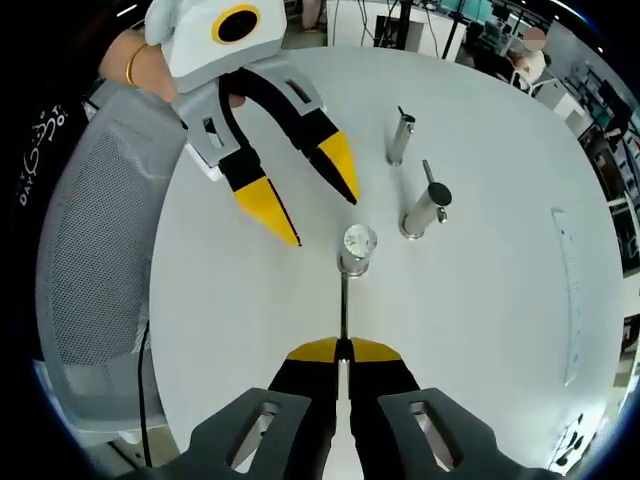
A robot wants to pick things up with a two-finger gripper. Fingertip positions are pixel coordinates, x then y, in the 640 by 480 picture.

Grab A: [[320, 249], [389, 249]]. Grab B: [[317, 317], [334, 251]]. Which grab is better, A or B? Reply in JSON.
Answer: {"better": "A", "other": "finger_hits_object"}

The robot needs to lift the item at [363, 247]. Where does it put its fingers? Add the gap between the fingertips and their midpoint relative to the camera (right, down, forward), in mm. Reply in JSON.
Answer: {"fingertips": [[327, 244], [383, 263]], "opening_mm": 41, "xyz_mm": [16, 7, 147]}

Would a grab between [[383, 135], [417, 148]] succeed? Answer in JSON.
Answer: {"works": true}

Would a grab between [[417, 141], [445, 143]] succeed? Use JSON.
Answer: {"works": false, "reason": "misses"}

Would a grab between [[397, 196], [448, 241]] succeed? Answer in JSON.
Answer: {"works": true}

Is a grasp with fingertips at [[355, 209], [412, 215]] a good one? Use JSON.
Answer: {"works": false, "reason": "finger_hits_object"}

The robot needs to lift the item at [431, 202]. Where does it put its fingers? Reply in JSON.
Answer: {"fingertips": [[398, 208], [448, 219]]}

